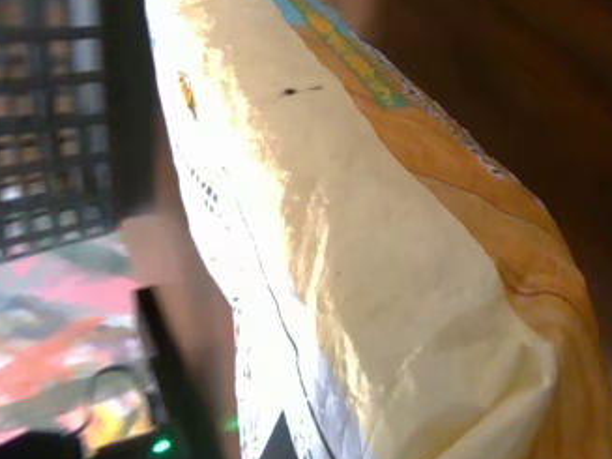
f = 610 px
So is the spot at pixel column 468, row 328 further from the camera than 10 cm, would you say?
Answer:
no
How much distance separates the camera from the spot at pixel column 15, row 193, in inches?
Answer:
The depth is 19.9 in.
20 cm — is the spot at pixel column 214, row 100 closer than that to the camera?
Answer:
yes
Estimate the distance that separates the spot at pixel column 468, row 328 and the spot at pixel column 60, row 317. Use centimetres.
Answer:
I'd say 115.5 cm.
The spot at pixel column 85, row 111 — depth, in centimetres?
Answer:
That's 49.4 cm.
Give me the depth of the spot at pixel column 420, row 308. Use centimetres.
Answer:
Close to 6.6 cm.
